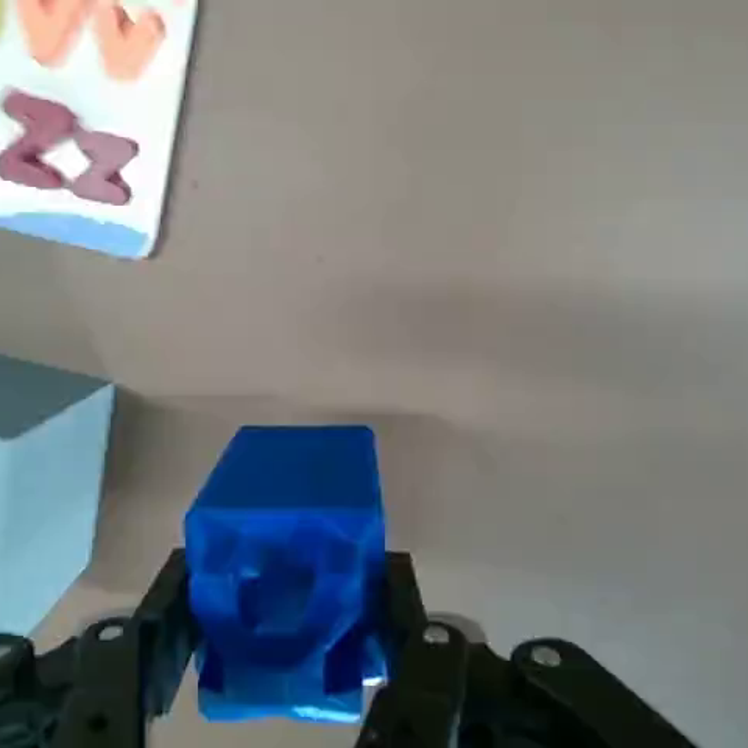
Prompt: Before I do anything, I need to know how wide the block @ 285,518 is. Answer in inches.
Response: Best guess: 1.6 inches.

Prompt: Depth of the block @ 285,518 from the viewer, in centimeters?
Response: Depth: 13.1 centimeters.

